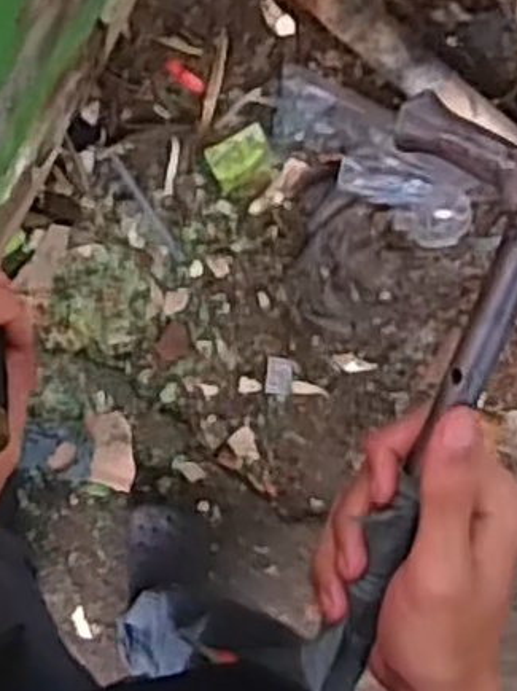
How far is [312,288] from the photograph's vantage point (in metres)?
1.427

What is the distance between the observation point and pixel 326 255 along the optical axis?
1.422 meters

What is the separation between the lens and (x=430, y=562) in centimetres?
38.2

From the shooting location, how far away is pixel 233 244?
56.02 inches

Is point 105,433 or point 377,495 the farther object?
point 105,433

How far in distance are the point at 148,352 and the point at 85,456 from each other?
15.5cm

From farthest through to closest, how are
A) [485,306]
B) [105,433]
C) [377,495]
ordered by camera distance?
1. [105,433]
2. [377,495]
3. [485,306]

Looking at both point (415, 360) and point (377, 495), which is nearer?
point (377, 495)

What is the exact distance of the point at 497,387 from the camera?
4.675 ft

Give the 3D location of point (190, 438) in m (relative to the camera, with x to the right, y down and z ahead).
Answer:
(-0.088, 0.120, 1.391)

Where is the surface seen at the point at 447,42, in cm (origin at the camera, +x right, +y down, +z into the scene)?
(22.8, -36.1, 138.2)

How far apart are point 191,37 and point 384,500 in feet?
3.603

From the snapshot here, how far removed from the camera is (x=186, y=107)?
141.5 cm

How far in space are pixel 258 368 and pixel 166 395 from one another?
0.413ft

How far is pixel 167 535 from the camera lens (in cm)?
130.6

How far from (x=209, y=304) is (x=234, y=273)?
0.052 metres

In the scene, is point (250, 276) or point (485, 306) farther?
point (250, 276)

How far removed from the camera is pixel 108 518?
4.500 ft

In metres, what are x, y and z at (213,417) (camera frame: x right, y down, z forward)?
(-0.057, 0.095, 1.402)

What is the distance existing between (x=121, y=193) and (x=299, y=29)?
296mm

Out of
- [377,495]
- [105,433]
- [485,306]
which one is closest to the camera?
[485,306]

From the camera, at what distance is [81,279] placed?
140.4cm

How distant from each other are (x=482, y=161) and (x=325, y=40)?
3.591 ft
